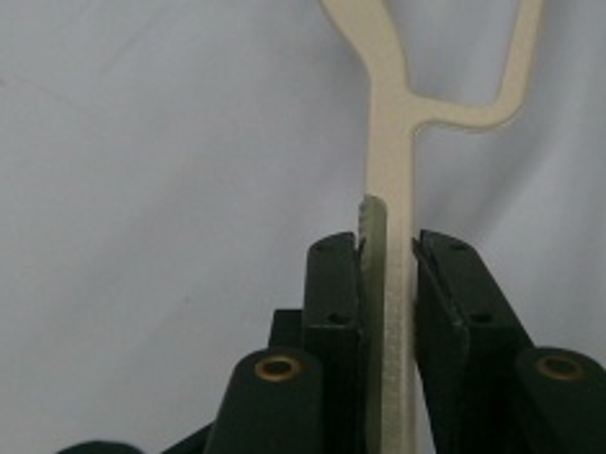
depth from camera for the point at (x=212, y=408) About 6 inches from the camera.
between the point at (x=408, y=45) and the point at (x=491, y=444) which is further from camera The point at (x=408, y=45) is farther.
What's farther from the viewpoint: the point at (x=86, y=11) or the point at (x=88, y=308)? the point at (x=86, y=11)
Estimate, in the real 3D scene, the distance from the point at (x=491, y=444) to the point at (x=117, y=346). Close to 5 inches.
